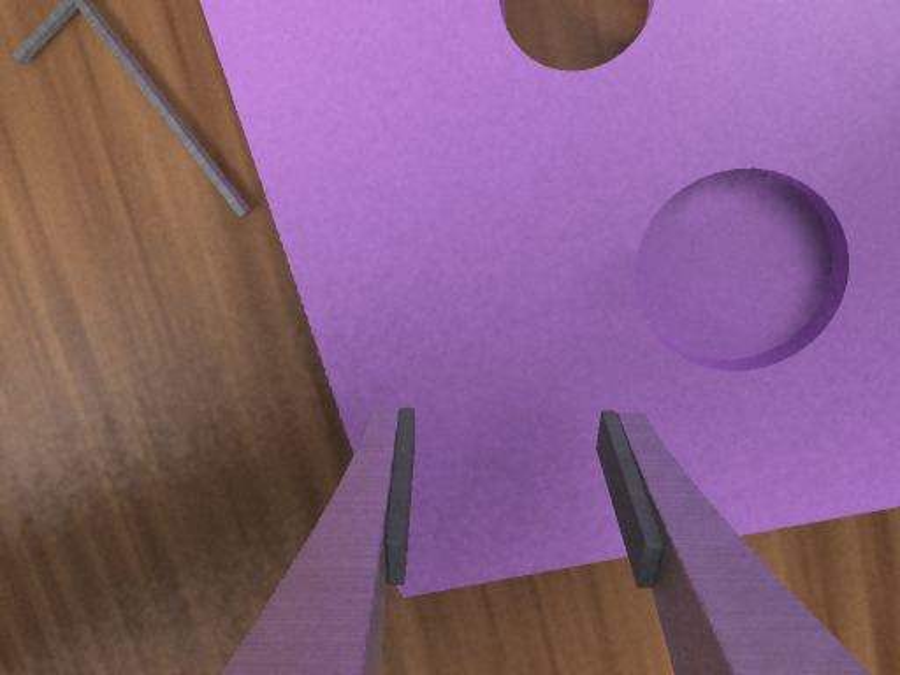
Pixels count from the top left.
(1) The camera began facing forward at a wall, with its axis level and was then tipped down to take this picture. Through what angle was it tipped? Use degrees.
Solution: about 74°
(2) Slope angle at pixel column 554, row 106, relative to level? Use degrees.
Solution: about 0°
